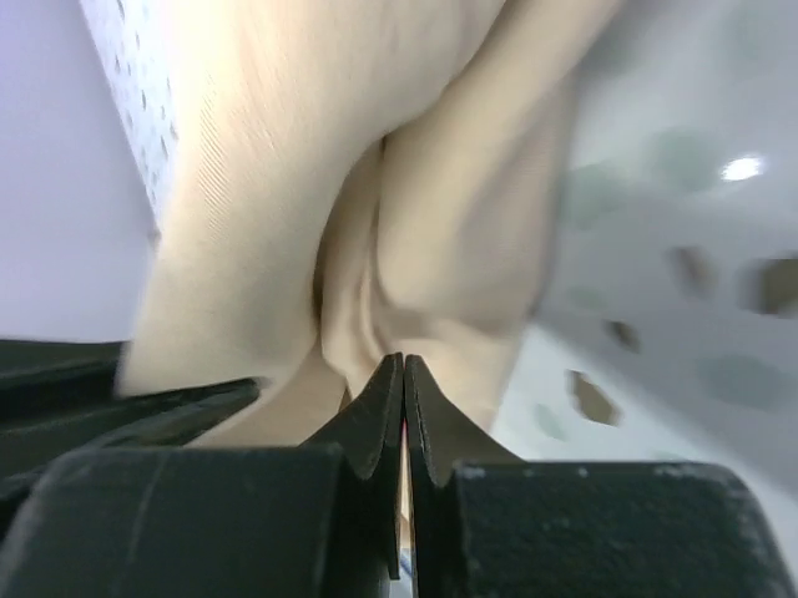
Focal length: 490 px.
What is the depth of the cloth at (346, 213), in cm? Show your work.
Physical span ~ 9.9 cm
Edge pixels: (174, 191), (547, 240)
Span in pixels = sqrt((547 - 174)**2 + (240 - 191)**2) = 376 px
Depth = focal length * physical span / span in pixels = 490 * 9.9 / 376 = 12.9 cm
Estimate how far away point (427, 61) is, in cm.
10.4
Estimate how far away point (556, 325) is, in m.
0.155
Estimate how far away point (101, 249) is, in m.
0.684
